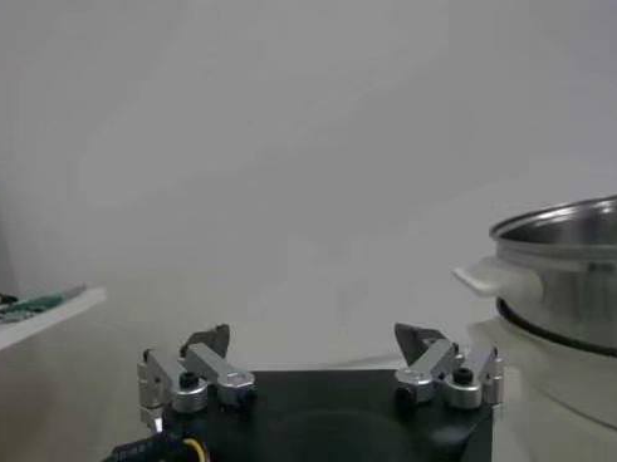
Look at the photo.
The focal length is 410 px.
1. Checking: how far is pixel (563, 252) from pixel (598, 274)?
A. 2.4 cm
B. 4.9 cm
A
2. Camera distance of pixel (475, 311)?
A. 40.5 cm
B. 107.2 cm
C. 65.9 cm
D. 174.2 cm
C
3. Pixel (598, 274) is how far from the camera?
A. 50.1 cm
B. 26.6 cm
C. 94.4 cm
B
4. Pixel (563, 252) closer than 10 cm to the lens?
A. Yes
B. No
B
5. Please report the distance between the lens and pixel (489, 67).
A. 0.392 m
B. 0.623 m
B
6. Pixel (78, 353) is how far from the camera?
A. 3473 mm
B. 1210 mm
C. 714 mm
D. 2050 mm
C
